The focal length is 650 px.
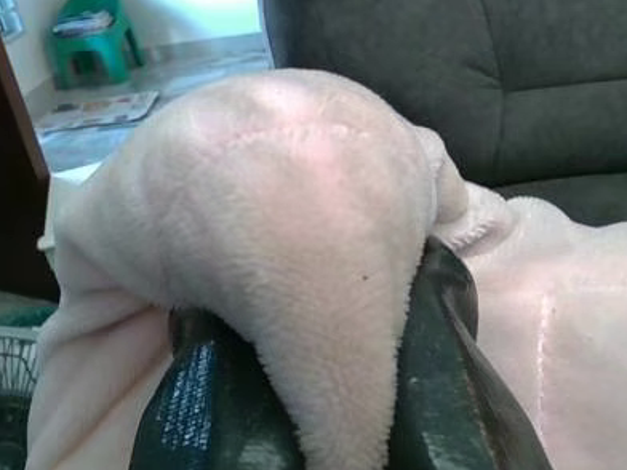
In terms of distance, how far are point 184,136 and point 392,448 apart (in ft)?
0.12

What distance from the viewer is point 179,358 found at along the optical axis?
64mm

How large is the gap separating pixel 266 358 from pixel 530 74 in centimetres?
88.6

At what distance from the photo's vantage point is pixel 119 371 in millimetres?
114

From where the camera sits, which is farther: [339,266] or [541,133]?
[541,133]

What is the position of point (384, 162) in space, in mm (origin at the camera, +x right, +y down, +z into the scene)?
(8, -8, 70)

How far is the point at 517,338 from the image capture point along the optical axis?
10.5 centimetres

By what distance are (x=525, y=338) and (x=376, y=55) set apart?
797 millimetres

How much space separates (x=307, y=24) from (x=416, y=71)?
159 mm

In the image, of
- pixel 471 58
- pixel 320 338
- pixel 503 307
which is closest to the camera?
pixel 320 338

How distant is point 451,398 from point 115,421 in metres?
0.08

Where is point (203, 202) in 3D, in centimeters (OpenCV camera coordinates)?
(-1.1, -0.3, 6.4)

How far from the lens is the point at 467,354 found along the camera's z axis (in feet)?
0.21

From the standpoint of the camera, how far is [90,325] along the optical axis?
0.11 meters

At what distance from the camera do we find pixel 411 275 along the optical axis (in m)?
0.07

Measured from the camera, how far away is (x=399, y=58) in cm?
85.7

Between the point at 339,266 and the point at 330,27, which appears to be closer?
the point at 339,266

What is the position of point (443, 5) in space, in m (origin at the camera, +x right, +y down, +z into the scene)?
(0.169, -0.302, 0.854)

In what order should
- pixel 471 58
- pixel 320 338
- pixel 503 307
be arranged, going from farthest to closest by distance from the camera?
pixel 471 58 > pixel 503 307 > pixel 320 338

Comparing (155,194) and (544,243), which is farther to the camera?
(544,243)

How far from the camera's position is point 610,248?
0.396ft

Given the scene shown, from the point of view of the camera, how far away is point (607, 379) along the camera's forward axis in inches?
3.91
